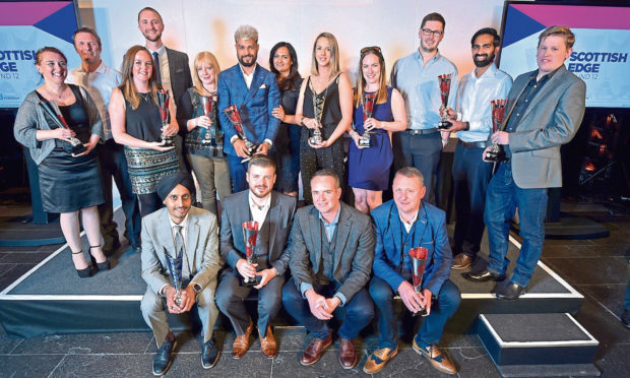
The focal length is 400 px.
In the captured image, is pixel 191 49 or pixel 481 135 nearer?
pixel 481 135

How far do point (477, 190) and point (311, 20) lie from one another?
2.92 metres

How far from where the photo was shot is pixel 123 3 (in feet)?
15.3

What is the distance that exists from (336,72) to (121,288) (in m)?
2.36

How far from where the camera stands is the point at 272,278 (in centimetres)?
272

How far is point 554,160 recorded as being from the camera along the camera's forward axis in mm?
2580

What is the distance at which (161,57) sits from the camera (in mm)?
3516

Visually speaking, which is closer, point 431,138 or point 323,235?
point 323,235

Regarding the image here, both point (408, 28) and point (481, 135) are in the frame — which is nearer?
point (481, 135)

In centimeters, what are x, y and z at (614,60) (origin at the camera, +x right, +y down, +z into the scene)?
(356, -153, 473)

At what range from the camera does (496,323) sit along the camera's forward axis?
9.12ft

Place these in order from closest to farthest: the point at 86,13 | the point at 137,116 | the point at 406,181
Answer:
the point at 406,181
the point at 137,116
the point at 86,13

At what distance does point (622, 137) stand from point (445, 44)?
292 cm

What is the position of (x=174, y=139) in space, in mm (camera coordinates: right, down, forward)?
(-1188, -416, 3354)

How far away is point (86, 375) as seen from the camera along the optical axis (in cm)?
257

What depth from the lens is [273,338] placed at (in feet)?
9.14

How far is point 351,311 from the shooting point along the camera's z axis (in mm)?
2549

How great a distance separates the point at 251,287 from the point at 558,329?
2.13 metres

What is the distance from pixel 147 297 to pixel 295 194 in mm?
1541

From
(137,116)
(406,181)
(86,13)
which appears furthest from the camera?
(86,13)

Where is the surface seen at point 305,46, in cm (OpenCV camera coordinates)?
(-12, -175, 487)

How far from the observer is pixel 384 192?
4.29 m

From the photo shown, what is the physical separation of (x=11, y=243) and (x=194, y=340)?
3.06 m
